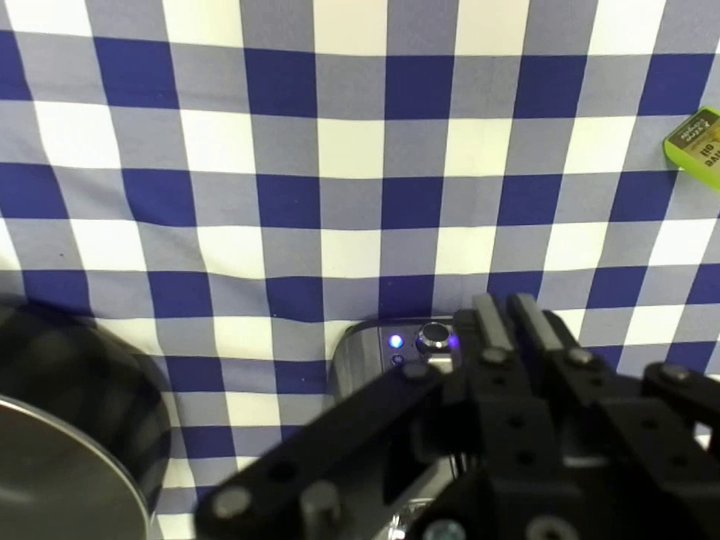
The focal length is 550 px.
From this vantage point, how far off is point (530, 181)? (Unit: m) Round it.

0.39 m

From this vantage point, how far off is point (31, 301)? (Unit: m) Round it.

0.43 m

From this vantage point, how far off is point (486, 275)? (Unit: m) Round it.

0.43 m

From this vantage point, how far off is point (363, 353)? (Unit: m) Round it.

0.41 m

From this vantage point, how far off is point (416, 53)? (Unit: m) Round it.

0.34 m

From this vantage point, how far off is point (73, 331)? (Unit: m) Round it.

0.43 m

